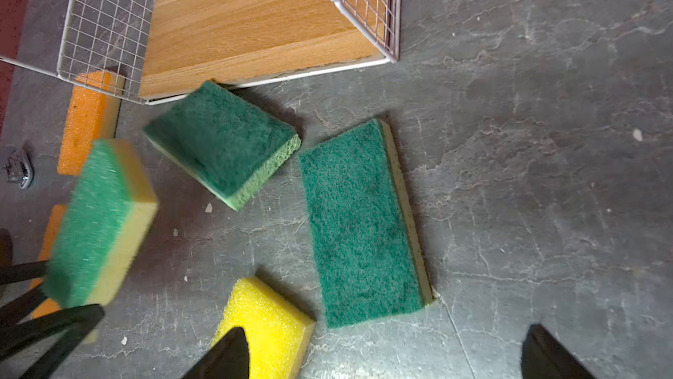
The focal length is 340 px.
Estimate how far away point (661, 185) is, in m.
0.170
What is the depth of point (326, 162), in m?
0.240
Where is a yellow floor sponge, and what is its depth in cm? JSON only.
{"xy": [279, 328], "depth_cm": 23.6}
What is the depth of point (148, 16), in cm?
40.5
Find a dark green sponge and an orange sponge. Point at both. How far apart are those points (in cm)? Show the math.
Dark green sponge: pixel (368, 256), depth ≈ 21.4 cm
Orange sponge: pixel (94, 107), depth ≈ 38.8 cm
Difference across the image ≈ 34.3 cm
Depth difference = 38.8 - 21.4 = 17.4 cm
Total distance = sqrt(difference across the image^2 + depth difference^2) = sqrt(34.3^2 + 17.4^2) = 38.5 cm
